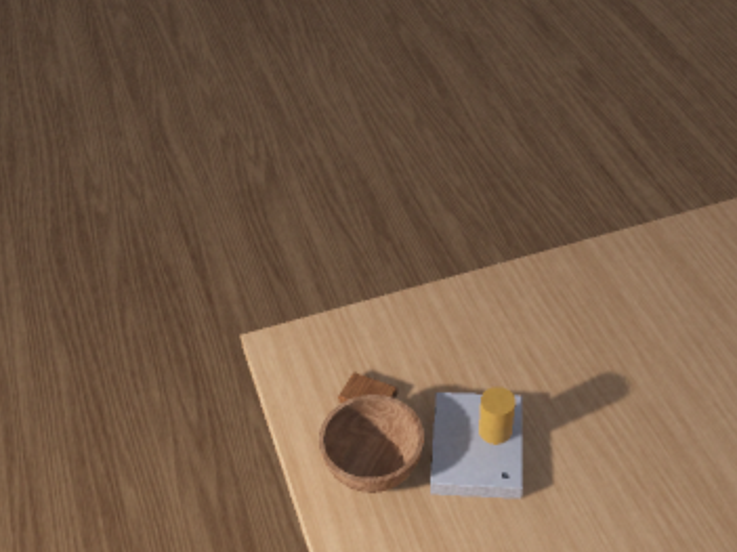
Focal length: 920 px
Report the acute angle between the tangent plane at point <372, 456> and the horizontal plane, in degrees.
0°
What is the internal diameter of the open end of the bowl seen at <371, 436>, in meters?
0.089 m
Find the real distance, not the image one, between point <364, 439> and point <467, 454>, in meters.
0.105 m
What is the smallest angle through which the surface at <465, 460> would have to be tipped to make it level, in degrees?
0°
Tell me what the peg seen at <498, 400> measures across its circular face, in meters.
0.033 m
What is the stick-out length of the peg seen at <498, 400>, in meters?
0.049 m
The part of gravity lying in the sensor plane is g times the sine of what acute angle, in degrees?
45°
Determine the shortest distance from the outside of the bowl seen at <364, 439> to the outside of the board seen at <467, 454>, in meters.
0.013 m
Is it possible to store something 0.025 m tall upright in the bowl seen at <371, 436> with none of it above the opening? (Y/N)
Y
